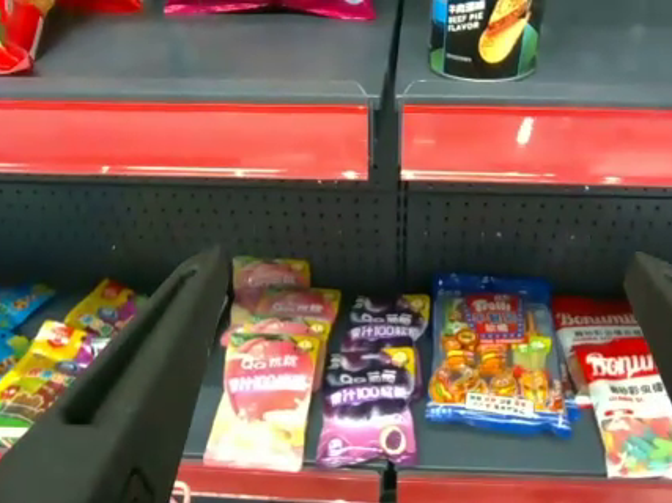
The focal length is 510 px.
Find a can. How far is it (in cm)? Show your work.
Location: (483, 30)
Endpoints: (430, 40), (537, 40)
Apparent span = 537 - 430 = 107 px
True span ~ 6.0 cm
Depth = focal length * true span / apparent span = 510 * 6.0 / 107 = 28.6 cm
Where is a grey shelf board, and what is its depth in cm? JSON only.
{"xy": [635, 54], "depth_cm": 31.3}
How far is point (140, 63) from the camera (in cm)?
31.7
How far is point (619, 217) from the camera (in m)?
0.66
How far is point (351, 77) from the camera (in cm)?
28.6
